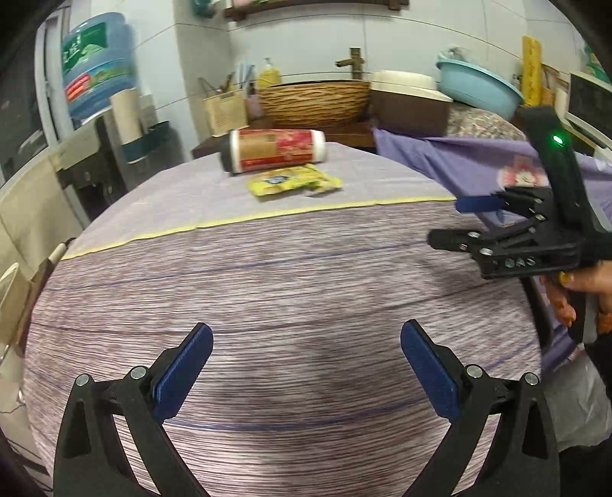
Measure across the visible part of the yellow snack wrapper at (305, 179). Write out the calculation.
Physical size ≈ 14.3 cm
Edge pixels: (249, 181), (338, 178)
Apparent size = sqrt((338 - 249)^2 + (181 - 178)^2) = 89 px
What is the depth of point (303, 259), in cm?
24.6
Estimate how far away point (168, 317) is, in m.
0.20
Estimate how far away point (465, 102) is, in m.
0.51
